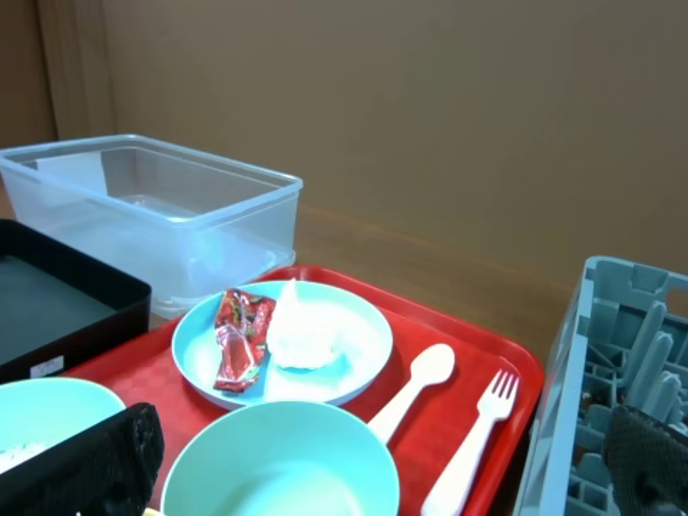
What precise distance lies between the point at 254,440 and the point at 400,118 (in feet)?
1.598

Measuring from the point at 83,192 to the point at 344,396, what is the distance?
1.037ft

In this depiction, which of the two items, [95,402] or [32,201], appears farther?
[32,201]

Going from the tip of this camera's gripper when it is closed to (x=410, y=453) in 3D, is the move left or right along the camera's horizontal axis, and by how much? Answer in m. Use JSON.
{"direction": "right", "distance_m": 0.039}

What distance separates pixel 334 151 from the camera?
72.1cm

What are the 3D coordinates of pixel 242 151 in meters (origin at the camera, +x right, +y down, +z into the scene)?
(-0.174, -0.186, 0.825)

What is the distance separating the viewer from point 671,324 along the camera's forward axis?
1.301 feet

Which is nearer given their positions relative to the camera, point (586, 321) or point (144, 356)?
point (586, 321)

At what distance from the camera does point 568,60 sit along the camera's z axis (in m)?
0.507

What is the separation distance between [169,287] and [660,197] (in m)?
0.534

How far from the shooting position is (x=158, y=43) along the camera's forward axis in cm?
85.2

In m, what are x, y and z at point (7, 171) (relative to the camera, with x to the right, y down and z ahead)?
(-0.362, -0.094, 0.531)

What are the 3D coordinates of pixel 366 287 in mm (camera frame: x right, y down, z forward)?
(25, 32, 505)

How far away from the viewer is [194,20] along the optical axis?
31.13 inches

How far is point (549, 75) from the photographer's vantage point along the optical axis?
0.522m

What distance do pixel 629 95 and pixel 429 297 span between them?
315 mm

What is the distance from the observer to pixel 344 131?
70.0 cm

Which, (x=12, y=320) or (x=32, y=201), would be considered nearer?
(x=12, y=320)

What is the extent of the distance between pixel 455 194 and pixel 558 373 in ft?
1.232

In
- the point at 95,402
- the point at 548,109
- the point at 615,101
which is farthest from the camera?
the point at 548,109

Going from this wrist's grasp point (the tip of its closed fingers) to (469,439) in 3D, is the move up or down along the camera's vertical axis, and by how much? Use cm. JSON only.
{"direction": "down", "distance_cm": 9.4}

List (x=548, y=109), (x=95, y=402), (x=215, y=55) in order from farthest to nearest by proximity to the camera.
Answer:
(x=215, y=55) > (x=548, y=109) > (x=95, y=402)

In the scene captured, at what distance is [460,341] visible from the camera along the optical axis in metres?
0.442

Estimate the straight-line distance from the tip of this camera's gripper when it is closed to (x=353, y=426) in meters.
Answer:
0.201

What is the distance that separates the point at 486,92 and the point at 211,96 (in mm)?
487

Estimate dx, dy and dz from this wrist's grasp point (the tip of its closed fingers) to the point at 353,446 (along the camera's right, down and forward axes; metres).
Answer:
(-0.002, 0.080, 0.187)

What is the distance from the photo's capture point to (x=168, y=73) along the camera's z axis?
864mm
